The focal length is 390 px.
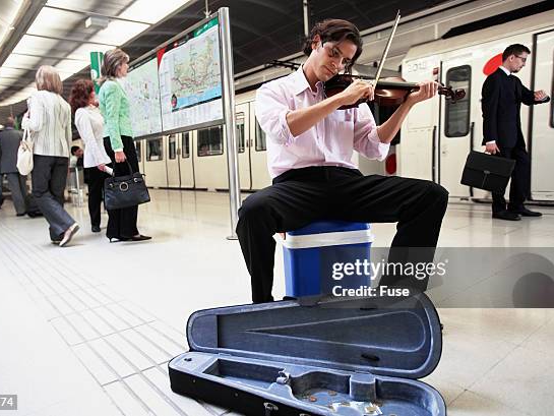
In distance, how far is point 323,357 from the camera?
1.26 metres

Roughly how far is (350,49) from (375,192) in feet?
1.80

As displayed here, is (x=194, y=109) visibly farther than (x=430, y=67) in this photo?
No

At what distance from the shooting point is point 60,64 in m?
9.20

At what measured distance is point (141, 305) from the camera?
209cm

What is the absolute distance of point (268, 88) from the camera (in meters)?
1.56

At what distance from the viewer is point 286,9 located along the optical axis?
263 inches

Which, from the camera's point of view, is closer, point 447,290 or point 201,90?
point 447,290

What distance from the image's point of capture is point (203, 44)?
3699mm

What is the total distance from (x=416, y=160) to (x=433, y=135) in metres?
0.42

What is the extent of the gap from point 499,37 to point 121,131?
4.64 m

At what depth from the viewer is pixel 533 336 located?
158 centimetres

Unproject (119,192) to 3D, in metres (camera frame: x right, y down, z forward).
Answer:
(-1.42, -0.14, 3.46)

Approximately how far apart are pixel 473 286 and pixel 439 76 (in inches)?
168

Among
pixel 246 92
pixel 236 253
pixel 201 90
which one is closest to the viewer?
pixel 236 253

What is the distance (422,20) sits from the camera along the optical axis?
20.8 feet

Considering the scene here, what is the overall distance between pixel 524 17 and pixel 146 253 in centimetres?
514

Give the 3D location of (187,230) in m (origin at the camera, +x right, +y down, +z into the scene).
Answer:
(-1.02, 0.25, 4.38)

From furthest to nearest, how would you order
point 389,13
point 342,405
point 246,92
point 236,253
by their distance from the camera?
1. point 246,92
2. point 389,13
3. point 236,253
4. point 342,405

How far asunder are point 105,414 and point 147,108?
4.24 meters

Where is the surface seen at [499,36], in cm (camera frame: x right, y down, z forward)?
(276, -213, 492)

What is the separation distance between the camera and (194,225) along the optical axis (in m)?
4.72

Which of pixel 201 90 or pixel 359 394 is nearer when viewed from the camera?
pixel 359 394
